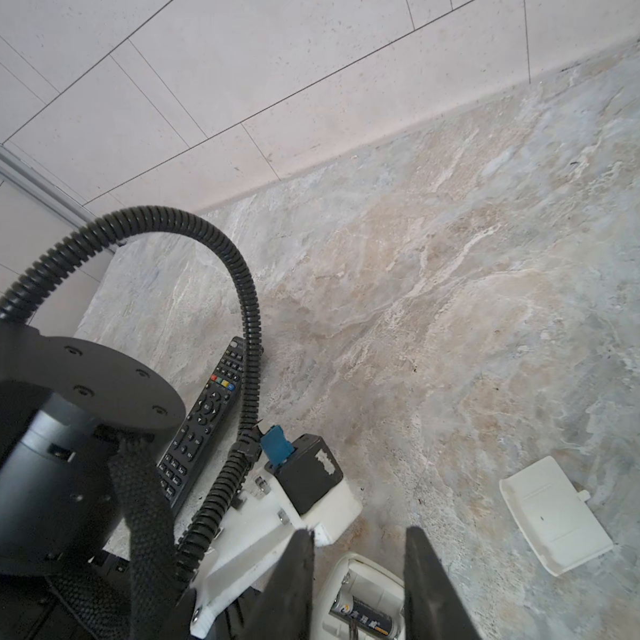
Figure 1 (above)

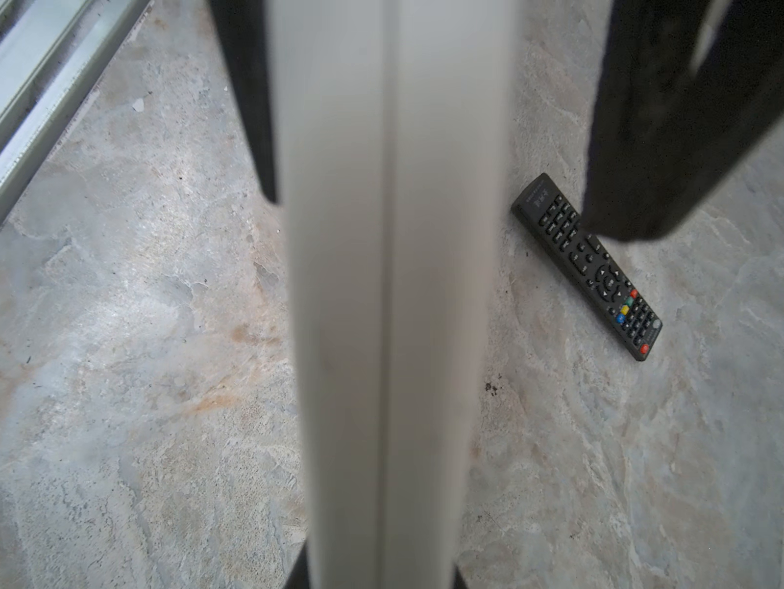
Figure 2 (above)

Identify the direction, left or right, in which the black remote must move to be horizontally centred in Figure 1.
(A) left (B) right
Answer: B
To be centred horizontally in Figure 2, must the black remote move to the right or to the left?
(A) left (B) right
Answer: A
